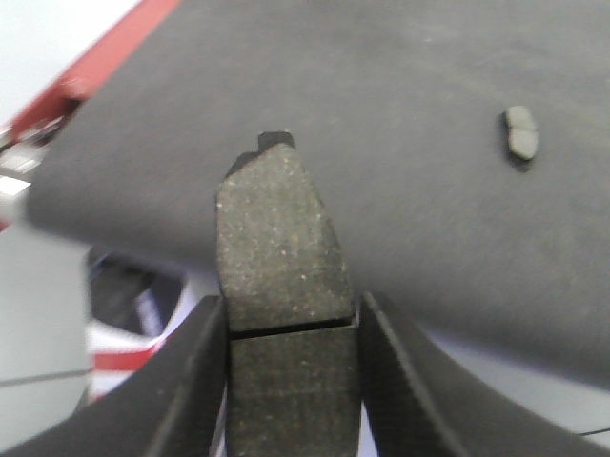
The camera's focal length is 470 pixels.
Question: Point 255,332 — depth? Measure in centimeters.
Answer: I'd say 11.4 cm.

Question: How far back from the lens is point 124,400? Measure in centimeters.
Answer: Approximately 7.4 cm.

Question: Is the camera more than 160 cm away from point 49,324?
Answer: No.

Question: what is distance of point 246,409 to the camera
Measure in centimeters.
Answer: Roughly 11.1 cm.

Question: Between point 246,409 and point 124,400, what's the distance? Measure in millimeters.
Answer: Best guess: 44 mm.

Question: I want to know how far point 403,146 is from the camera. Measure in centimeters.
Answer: The camera is 54.2 cm from point 403,146.

